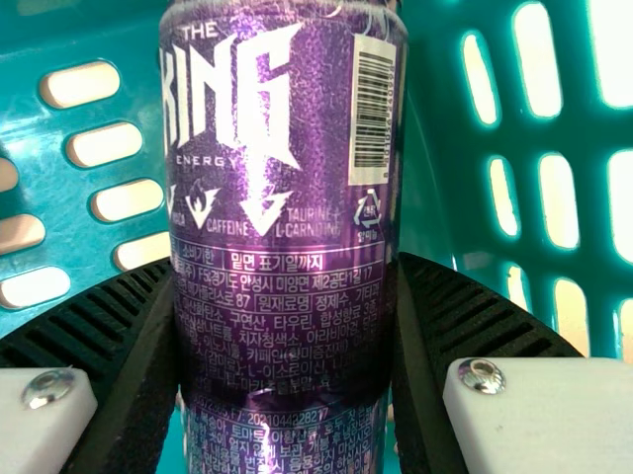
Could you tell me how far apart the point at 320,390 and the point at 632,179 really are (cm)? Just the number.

8.1

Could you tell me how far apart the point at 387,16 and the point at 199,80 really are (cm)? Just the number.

4.0

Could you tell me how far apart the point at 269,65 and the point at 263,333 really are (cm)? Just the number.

5.3

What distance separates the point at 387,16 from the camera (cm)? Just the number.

7.8

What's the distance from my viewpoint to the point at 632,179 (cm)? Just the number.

8.1

